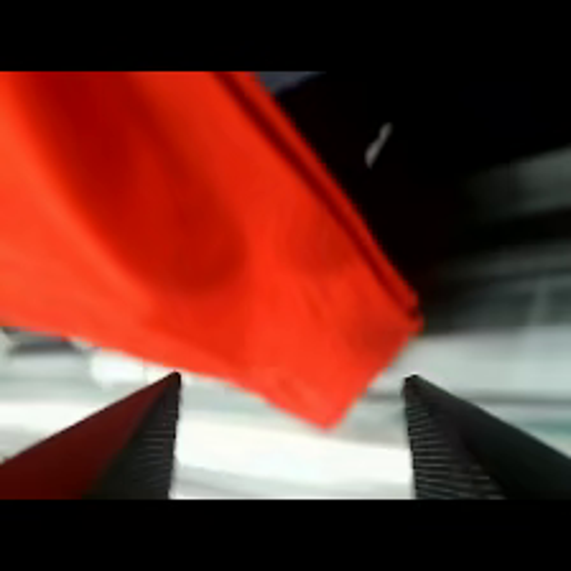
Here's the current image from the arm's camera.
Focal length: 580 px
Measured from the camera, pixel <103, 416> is 5.5 inches away.
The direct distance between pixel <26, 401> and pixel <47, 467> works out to 10.9 inches.
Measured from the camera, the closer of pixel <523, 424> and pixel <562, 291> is pixel <562, 291>.
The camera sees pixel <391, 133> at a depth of 4.4 inches.
